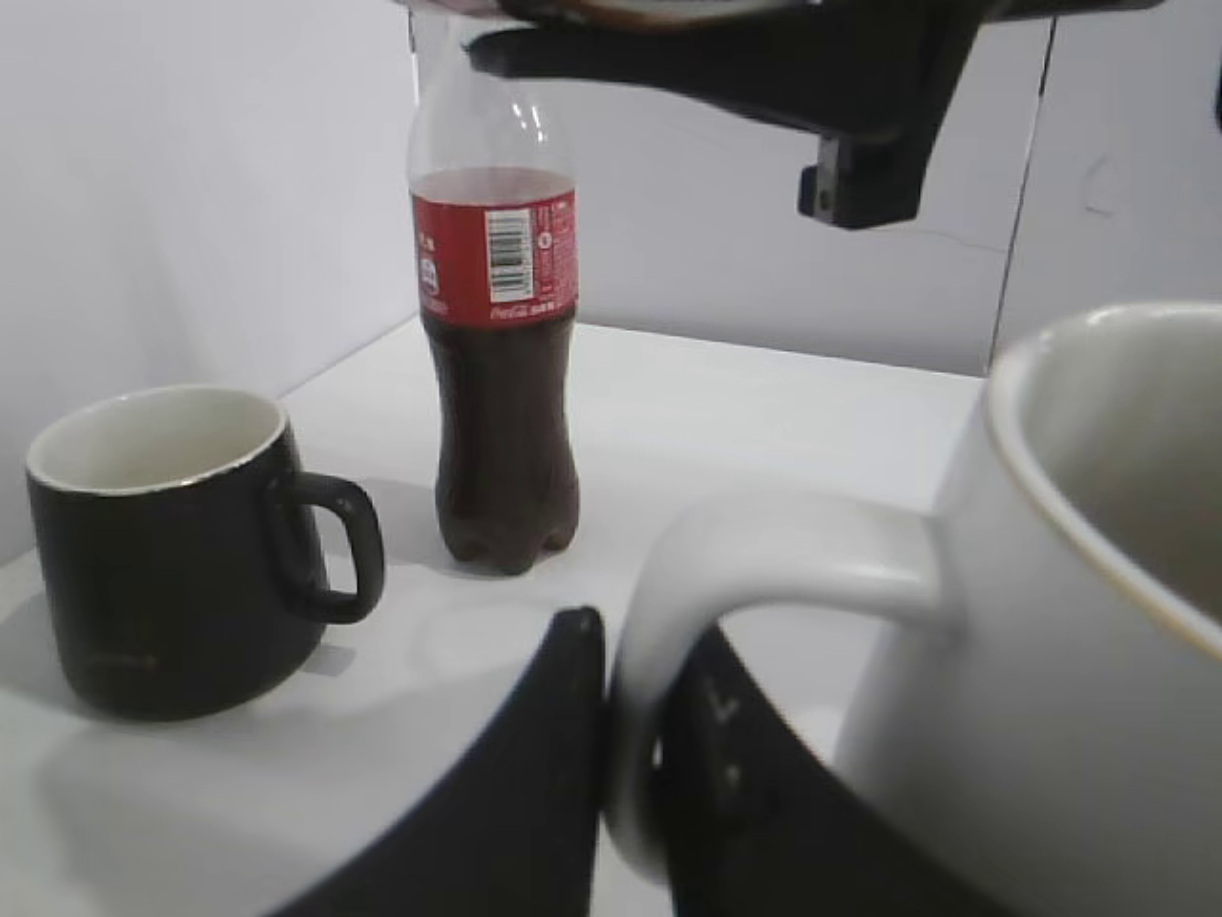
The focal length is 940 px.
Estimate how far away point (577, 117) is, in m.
0.657
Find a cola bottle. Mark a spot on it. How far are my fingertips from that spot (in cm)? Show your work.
Where the fingertips would meet: pixel (629, 672), depth ≈ 12.0 cm
Cola bottle: pixel (499, 365), depth ≈ 35.9 cm
Ahead = object depth − fingertip depth = 35.9 − 12.0 = 23.9 cm
Right of the fingertips ≈ -4.5 cm
Down from the fingertips ≈ -5.4 cm
Distance = √(ahead² + right² + down²) = √(23.9² + (-4.5)² + (-5.4)²) = 24.9 cm
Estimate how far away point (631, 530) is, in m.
0.429
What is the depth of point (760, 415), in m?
0.543
